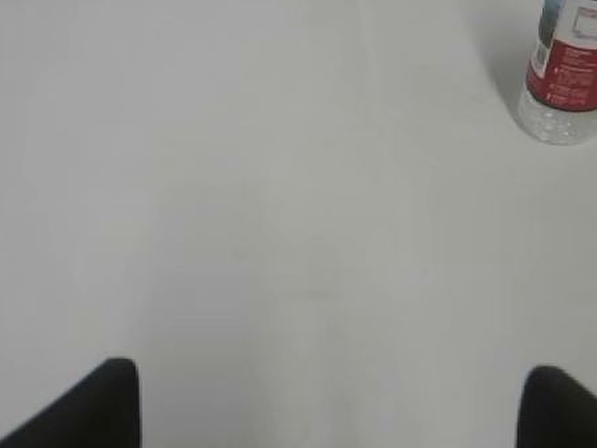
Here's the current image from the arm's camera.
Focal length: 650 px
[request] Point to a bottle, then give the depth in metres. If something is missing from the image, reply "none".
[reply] 588,36, 0.404 meters
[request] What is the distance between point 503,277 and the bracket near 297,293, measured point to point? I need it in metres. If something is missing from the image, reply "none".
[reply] none
